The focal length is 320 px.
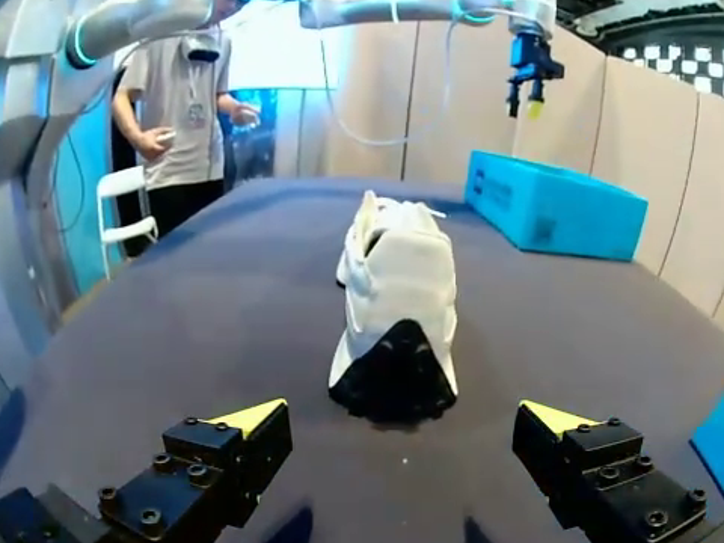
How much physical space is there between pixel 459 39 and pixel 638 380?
207.1cm

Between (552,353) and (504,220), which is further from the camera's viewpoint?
(504,220)

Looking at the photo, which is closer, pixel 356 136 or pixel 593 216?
pixel 593 216

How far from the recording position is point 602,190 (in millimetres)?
435

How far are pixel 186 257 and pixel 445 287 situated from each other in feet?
1.34

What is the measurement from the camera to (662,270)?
1.64 m

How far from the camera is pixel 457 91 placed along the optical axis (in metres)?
1.68

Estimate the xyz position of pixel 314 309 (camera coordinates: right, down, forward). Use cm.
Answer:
(-4.8, 3.8, 31.6)

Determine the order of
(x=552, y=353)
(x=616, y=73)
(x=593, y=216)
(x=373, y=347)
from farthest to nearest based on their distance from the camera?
(x=616, y=73) → (x=593, y=216) → (x=552, y=353) → (x=373, y=347)

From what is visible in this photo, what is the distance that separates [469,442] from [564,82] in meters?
2.30

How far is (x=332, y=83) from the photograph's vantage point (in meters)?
1.78

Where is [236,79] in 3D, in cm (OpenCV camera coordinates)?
(-79.9, -116.3, 157.1)

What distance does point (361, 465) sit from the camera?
164 millimetres

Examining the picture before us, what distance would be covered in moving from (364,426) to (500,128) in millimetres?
1996

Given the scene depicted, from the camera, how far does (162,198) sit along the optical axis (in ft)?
3.13

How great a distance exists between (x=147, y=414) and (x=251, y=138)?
224.2 cm

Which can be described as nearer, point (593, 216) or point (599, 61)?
point (593, 216)

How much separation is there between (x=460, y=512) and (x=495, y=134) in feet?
6.65

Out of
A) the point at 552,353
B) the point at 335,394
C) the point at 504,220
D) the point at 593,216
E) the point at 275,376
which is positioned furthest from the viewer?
the point at 504,220

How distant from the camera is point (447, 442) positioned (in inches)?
6.96

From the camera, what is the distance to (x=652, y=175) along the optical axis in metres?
1.51

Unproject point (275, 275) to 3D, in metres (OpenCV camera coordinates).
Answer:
(-0.107, 0.004, 0.383)

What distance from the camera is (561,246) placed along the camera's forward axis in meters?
0.49
